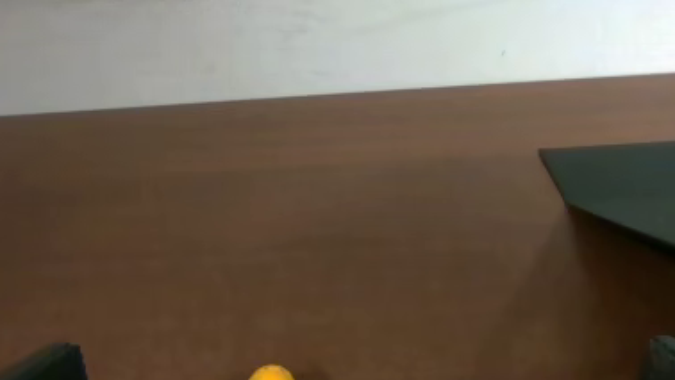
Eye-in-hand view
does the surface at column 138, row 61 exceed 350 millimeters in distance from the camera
yes
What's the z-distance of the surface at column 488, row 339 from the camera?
Around 31.9 centimeters.
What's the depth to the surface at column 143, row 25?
Maybe 57.8 centimeters.
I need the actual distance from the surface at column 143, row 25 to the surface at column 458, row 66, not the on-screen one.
approx 32.2 centimeters
